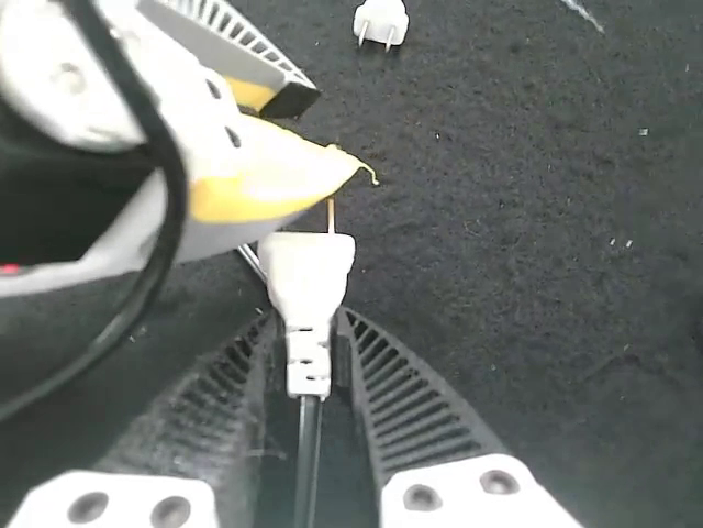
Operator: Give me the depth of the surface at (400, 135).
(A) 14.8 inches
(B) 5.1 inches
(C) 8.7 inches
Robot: (C) 8.7 inches
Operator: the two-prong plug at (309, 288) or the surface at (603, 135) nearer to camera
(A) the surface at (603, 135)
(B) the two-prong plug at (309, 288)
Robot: (B) the two-prong plug at (309, 288)
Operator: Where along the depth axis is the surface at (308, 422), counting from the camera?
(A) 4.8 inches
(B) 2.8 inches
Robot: (A) 4.8 inches
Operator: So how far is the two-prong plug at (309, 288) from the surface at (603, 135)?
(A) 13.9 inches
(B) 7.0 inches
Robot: (B) 7.0 inches
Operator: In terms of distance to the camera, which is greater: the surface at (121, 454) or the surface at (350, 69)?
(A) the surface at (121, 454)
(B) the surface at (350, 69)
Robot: (B) the surface at (350, 69)
